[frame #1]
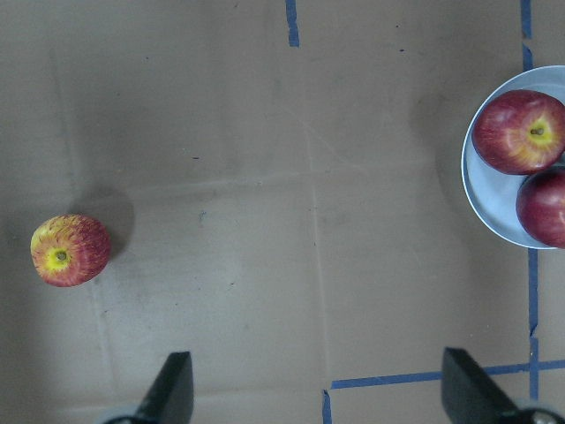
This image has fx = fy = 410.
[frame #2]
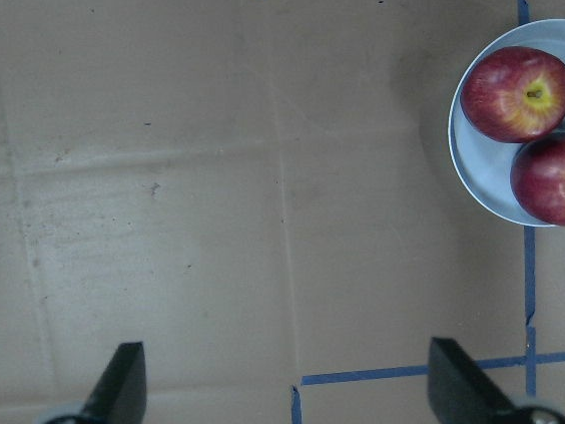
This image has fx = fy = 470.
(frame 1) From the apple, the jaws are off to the right as seen in the photo.
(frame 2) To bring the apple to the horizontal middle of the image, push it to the left.
